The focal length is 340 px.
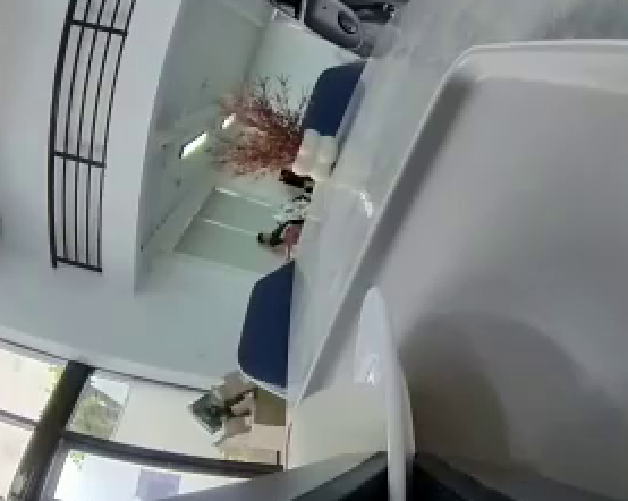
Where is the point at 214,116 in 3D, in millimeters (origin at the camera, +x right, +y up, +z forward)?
(-1677, 2174, 5651)

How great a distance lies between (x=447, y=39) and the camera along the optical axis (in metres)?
0.308

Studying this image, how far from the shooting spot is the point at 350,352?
0.924 ft

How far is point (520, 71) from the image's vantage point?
148mm

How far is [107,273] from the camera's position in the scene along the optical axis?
482.1cm

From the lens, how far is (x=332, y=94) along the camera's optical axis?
971 millimetres

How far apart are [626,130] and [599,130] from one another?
0.49 inches

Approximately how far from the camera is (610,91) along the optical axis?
90 mm

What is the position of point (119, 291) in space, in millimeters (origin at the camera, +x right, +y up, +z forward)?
(-2699, -504, 4651)

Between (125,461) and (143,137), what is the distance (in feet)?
11.485

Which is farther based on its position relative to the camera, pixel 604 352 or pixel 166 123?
pixel 166 123

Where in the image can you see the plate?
(400, 465)

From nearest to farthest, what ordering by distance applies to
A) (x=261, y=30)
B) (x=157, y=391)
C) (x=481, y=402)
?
(x=481, y=402), (x=157, y=391), (x=261, y=30)

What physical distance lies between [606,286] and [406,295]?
13.8 centimetres

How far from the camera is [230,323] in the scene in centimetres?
476.2

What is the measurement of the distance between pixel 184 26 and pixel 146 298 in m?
3.352

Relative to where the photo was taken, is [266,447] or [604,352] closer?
[604,352]

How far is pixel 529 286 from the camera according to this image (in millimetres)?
112
